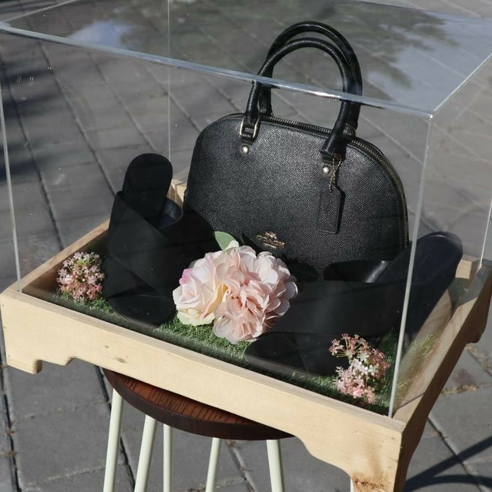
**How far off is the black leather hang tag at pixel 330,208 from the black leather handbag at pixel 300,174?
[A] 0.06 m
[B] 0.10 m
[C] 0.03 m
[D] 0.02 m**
[A] 0.06 m

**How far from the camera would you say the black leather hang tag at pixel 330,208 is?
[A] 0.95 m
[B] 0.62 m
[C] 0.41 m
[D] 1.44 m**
[D] 1.44 m

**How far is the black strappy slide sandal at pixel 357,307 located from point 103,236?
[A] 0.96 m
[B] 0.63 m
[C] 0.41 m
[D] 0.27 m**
[C] 0.41 m

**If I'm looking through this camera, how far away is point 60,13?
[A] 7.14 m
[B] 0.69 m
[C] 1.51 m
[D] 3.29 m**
[C] 1.51 m

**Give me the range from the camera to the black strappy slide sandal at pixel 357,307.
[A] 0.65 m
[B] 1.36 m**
[B] 1.36 m

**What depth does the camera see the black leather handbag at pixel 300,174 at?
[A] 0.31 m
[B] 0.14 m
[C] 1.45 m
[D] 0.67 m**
[C] 1.45 m

